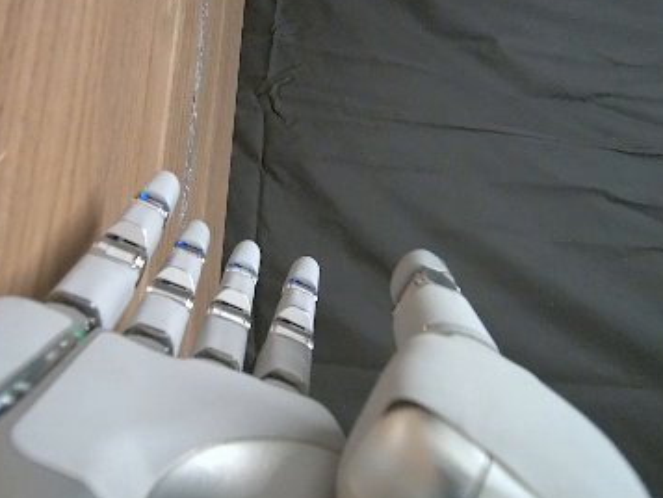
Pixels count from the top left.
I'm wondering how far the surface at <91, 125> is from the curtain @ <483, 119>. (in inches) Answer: 27.5
